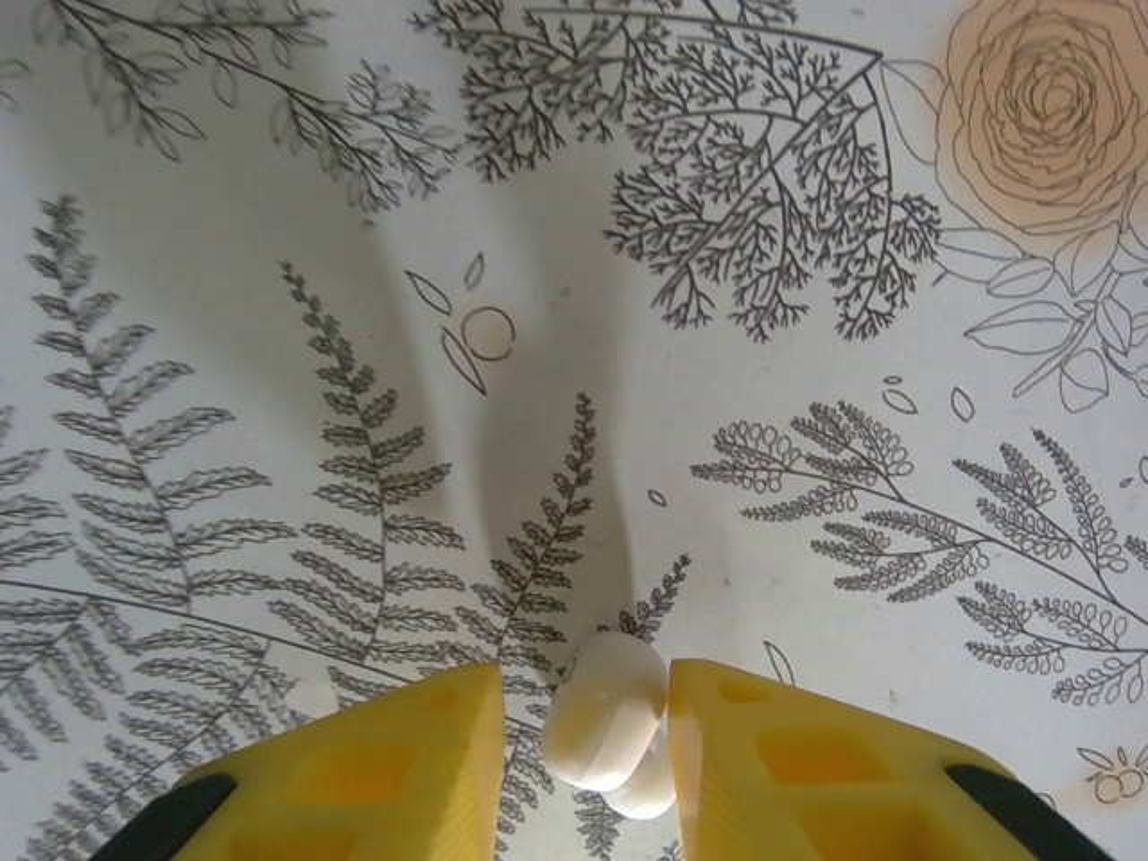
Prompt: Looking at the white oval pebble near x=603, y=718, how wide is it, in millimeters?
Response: 14 mm

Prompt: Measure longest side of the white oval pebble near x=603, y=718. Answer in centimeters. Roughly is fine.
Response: 2 cm

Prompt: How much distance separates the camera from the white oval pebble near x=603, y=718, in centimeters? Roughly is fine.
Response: 10 cm

